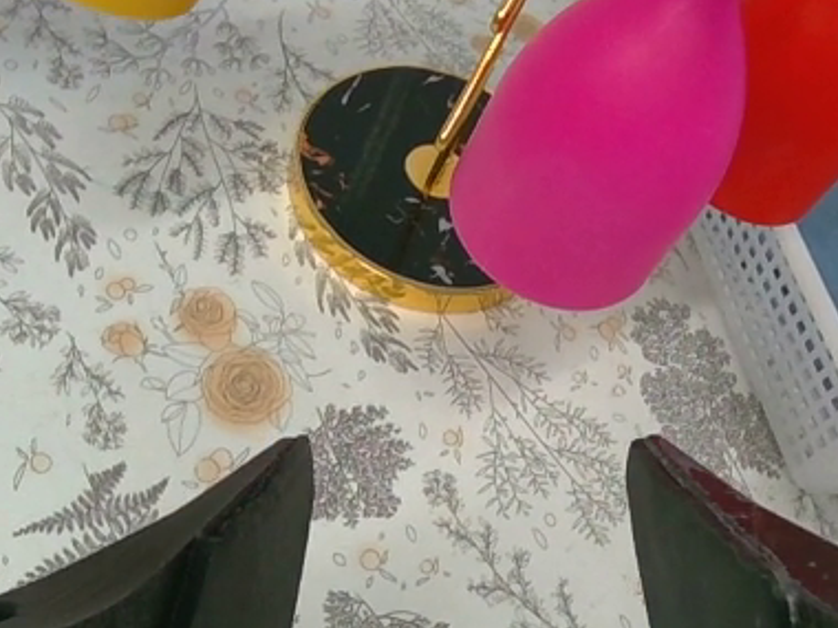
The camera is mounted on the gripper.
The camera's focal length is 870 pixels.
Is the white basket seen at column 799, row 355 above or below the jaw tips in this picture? In the picture, the white basket seen at column 799, row 355 is above the jaw tips.
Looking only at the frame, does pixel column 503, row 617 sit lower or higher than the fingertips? Pixel column 503, row 617 is lower in the frame.
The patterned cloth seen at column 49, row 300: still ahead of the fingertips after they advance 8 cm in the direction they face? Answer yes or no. yes
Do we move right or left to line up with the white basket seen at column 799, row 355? Should be right.
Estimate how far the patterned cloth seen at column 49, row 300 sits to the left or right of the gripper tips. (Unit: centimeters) Roughly 19.2 cm left for the patterned cloth seen at column 49, row 300.
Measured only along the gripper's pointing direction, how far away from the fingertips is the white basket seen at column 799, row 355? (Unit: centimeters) 19.3 cm in the pointing direction.
